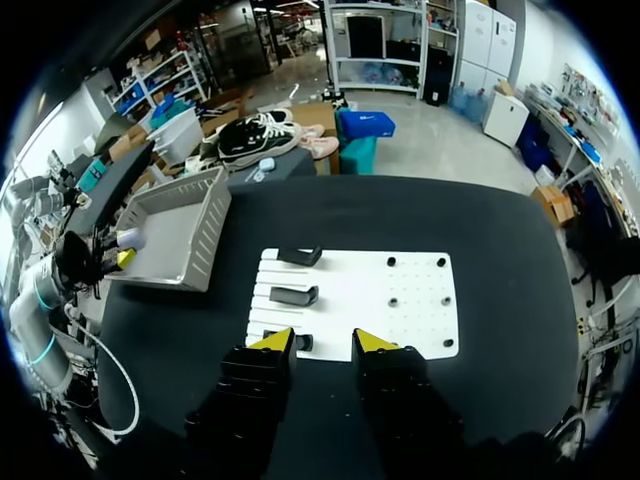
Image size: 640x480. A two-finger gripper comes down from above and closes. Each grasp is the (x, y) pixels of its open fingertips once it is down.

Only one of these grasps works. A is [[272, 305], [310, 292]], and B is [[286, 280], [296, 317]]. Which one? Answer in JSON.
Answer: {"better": "B", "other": "finger_hits_object"}

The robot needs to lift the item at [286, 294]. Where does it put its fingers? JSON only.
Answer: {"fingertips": [[295, 313], [297, 285]]}

